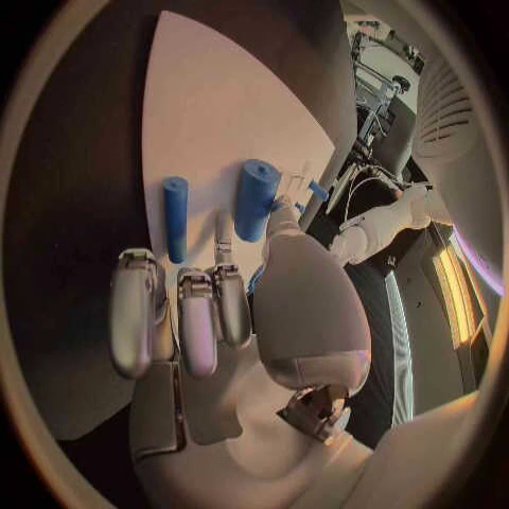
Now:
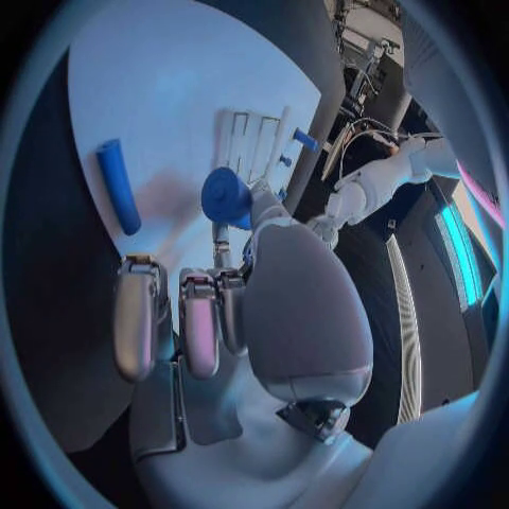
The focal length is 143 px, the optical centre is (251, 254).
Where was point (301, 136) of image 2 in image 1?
[314, 186]
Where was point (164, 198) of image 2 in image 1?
[203, 235]
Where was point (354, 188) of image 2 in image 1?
[358, 231]
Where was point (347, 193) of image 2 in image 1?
[350, 236]
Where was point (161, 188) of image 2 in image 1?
[202, 227]
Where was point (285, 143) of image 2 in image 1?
[299, 191]
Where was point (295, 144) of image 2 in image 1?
[307, 191]
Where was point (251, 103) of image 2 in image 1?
[279, 162]
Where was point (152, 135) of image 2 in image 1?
[204, 185]
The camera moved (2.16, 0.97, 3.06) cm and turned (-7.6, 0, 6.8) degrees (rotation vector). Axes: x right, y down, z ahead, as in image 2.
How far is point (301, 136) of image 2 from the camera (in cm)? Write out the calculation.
In image 1: (314, 186)
Lens distortion: too large to triangulate
Depth ≈ 21.2 cm
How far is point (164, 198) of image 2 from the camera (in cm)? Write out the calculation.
In image 1: (203, 235)
Lens distortion: too large to triangulate
Depth ≈ 10.3 cm
